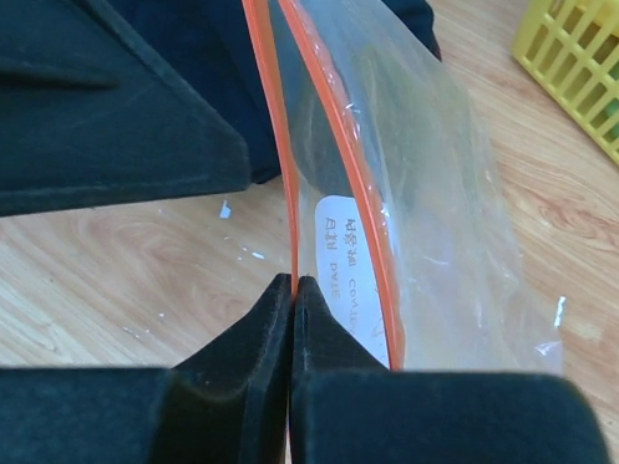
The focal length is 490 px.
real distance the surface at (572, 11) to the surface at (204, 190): 31.3 cm.
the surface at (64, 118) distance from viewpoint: 8.8 cm.
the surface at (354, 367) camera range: 8.1 cm.
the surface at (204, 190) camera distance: 10.7 cm.
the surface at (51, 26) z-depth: 8.6 cm.
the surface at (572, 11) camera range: 31.0 cm.
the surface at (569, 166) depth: 37.4 cm.
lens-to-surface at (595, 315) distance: 34.4 cm.
